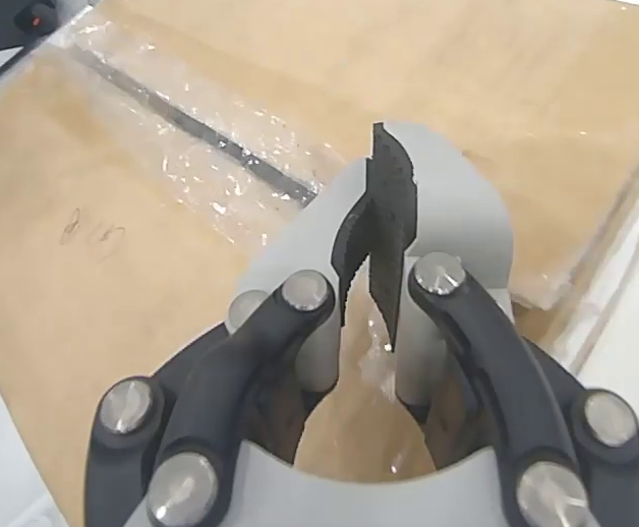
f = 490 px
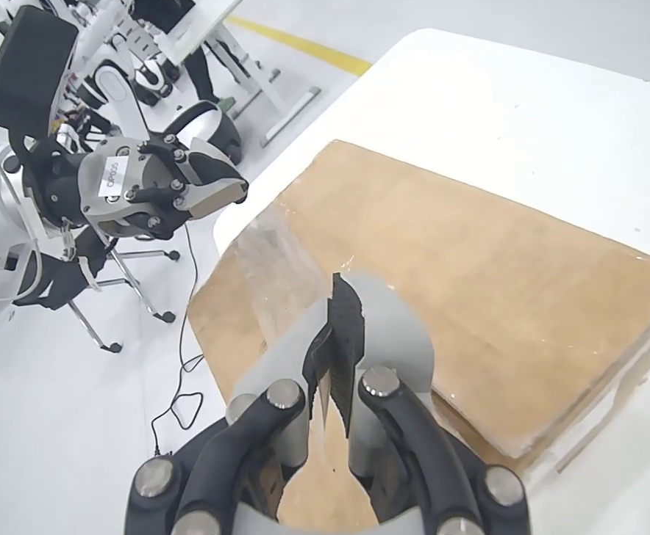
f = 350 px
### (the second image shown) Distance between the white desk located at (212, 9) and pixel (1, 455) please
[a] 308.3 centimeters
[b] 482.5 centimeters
[a]

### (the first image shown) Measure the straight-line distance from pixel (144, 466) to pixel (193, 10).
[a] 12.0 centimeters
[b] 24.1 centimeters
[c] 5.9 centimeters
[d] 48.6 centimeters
[b]

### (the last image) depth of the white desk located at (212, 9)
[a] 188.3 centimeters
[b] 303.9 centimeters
[a]

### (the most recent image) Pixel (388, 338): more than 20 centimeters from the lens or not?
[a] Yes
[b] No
[b]

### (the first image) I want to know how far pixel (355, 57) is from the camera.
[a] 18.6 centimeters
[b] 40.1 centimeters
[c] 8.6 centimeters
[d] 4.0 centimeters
[a]

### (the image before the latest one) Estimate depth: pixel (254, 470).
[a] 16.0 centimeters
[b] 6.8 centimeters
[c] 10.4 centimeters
[b]

